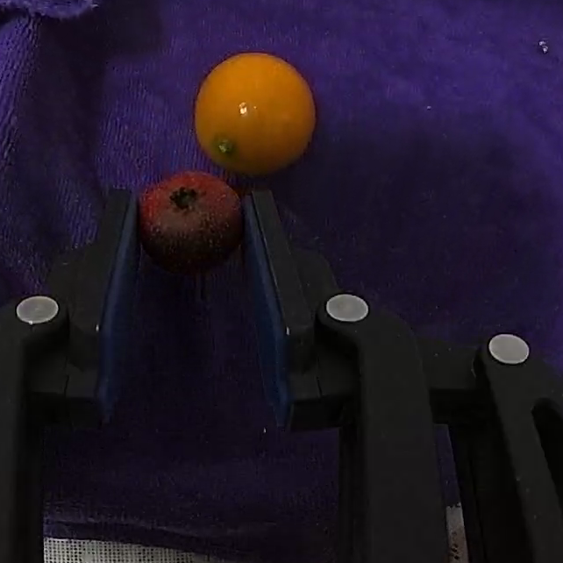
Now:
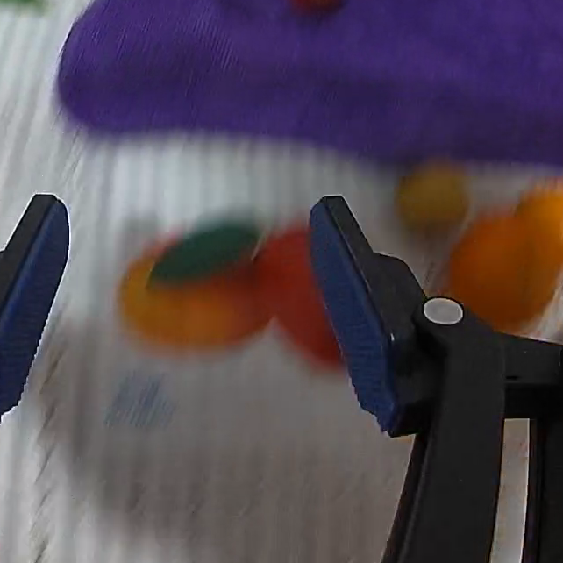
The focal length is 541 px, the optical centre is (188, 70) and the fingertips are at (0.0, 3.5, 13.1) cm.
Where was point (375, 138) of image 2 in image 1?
[270, 548]
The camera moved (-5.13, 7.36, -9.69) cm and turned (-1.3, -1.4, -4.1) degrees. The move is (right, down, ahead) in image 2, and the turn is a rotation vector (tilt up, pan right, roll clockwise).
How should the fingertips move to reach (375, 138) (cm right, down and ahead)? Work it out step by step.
Match in image 1: (270, 548)
Lens distortion: too large to triangulate
Depth ~ 17.6 cm
Right of the camera ~ 6.4 cm
Down from the camera ~ 2.4 cm
From the fingertips = (right, down, depth) - fingertips = (6.4, 2.4, 17.6) - (0.0, 3.5, 13.1) = (6.4, -1.1, 4.5) cm
Would closing now pinch that exact spot? no
